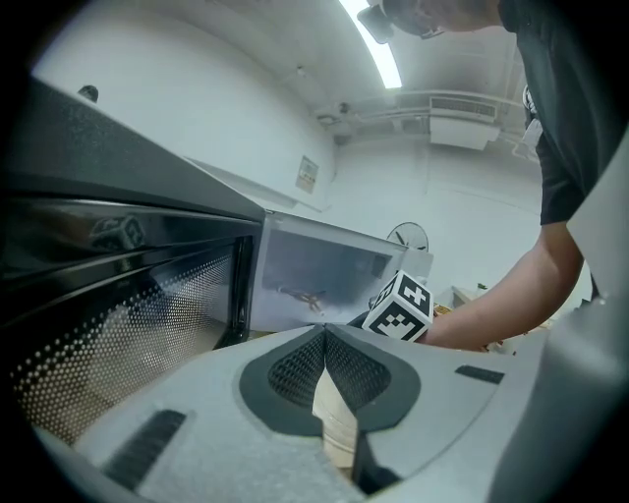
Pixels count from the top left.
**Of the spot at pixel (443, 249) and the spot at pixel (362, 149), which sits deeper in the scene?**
spot at pixel (362, 149)

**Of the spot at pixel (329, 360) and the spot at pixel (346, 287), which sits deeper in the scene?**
spot at pixel (346, 287)

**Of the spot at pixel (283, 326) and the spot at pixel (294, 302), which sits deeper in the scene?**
spot at pixel (294, 302)

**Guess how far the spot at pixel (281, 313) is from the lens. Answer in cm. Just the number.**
32.4

